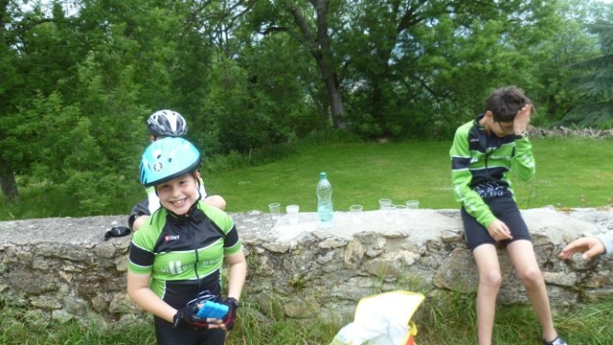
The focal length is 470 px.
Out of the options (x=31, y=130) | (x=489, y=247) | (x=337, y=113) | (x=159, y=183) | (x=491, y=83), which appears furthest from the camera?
(x=337, y=113)

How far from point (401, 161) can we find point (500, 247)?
9814 millimetres

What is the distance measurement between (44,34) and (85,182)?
2790mm

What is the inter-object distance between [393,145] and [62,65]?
9.97 m

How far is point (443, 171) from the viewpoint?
11266 millimetres

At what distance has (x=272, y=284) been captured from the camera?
10.3ft

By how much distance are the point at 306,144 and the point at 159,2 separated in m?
6.34

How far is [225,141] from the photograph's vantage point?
601 inches

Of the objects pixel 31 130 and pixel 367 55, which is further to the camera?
pixel 367 55

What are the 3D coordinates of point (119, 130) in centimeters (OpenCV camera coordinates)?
(-290, -64, 732)

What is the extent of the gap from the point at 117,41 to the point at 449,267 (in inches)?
265

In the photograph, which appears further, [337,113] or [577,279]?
[337,113]

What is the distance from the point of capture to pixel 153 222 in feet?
7.04

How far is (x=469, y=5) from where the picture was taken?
563 inches

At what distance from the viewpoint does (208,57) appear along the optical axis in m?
14.2

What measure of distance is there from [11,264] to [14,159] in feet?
17.3

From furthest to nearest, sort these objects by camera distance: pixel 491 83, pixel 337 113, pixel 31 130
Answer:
pixel 337 113 > pixel 491 83 > pixel 31 130

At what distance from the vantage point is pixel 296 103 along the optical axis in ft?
51.0

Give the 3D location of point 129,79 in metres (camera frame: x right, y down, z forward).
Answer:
(-2.87, -1.52, 7.69)

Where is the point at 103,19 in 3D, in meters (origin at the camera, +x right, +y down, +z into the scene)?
(-3.38, -2.55, 7.89)

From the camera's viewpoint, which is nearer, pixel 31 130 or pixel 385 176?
pixel 31 130

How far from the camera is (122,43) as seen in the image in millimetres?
7695

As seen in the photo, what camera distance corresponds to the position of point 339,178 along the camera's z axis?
11.2 meters
